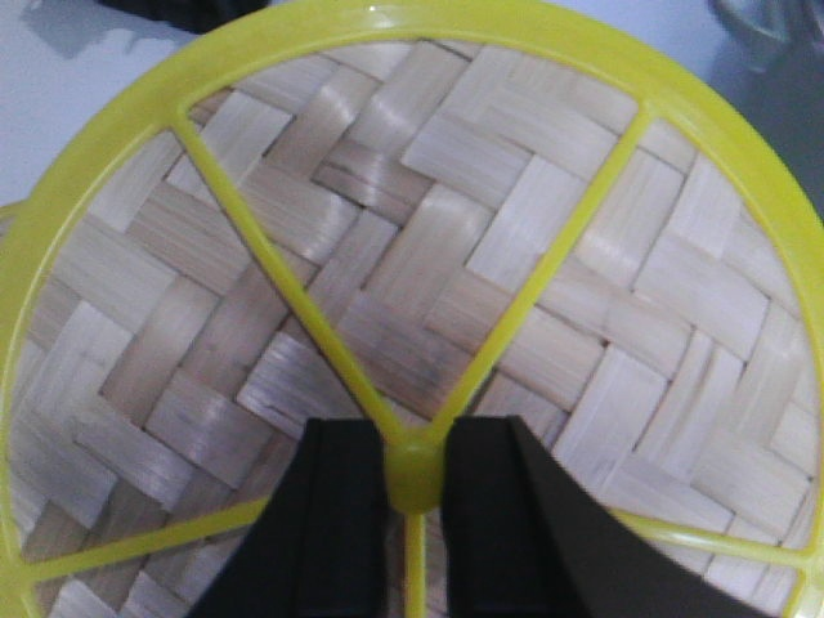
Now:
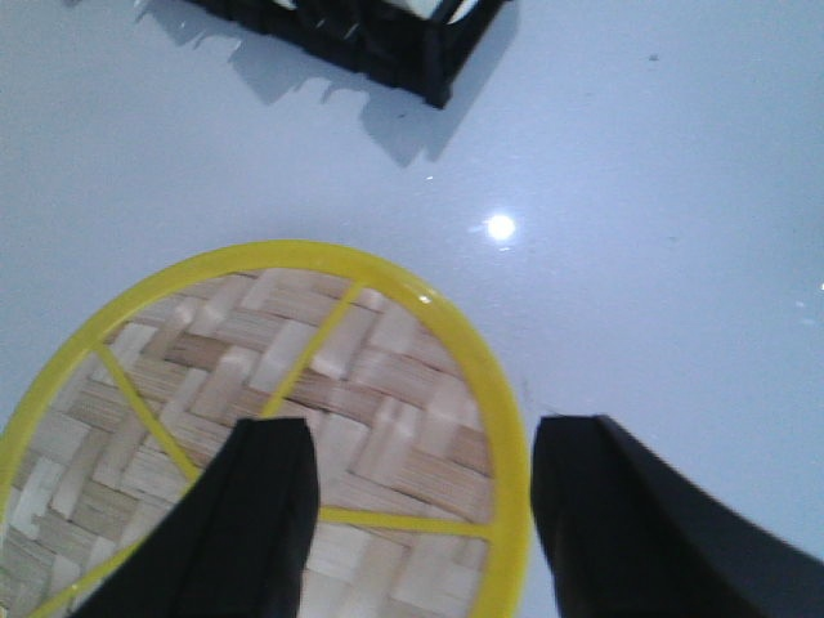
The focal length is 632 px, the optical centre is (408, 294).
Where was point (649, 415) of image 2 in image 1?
hidden
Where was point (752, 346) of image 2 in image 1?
hidden
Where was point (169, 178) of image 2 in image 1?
out of view
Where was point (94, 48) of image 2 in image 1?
out of view
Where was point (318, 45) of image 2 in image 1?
out of view
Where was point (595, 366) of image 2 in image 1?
hidden
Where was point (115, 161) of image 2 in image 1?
out of view
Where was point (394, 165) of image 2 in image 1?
hidden
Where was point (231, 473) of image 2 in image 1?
on the gripper
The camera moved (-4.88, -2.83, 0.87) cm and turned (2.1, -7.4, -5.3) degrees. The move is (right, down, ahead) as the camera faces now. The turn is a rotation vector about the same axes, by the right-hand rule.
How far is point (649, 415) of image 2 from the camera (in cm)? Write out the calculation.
Match in image 1: hidden, so can't triangulate
Estimated depth ≈ 36.4 cm
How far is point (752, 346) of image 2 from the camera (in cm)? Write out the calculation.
Match in image 1: hidden, so can't triangulate
Estimated depth ≈ 37.1 cm
